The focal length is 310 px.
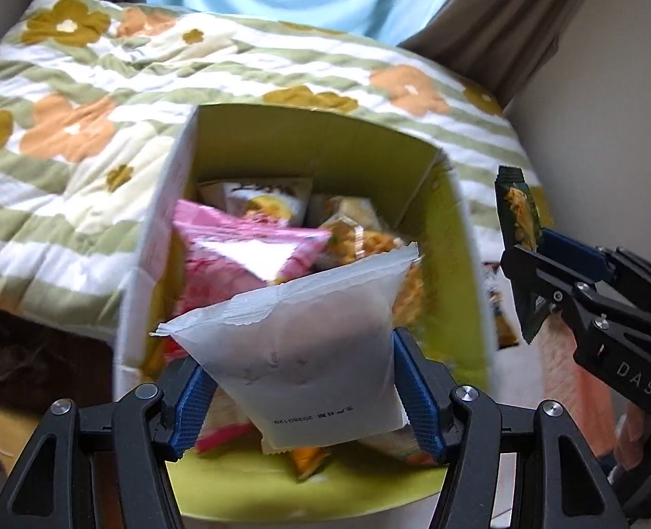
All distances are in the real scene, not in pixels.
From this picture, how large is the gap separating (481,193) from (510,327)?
56.5 centimetres

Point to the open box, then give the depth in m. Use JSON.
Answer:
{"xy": [451, 225], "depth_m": 0.278}

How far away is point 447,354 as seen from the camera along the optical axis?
258 mm

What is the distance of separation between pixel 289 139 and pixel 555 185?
1.18 metres

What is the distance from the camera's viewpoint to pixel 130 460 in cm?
4.7

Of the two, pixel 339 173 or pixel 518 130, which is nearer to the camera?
pixel 339 173

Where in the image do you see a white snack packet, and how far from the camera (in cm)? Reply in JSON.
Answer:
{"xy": [308, 347], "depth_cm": 9.1}

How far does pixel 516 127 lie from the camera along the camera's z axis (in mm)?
1156

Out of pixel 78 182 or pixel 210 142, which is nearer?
pixel 210 142

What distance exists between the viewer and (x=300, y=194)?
0.30 meters

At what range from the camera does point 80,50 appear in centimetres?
50.9

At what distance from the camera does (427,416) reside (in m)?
0.07

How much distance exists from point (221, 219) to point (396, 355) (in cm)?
18.4

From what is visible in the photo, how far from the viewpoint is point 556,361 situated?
1.323 feet

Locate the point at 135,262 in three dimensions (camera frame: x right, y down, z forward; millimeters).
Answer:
(-118, 0, 170)

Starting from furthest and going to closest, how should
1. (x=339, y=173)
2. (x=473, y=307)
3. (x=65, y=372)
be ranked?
(x=65, y=372)
(x=339, y=173)
(x=473, y=307)

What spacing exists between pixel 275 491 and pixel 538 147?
4.714ft

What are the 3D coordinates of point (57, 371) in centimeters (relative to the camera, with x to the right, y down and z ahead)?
(-88.7, 37.4, 71.6)

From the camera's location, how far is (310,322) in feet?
0.30
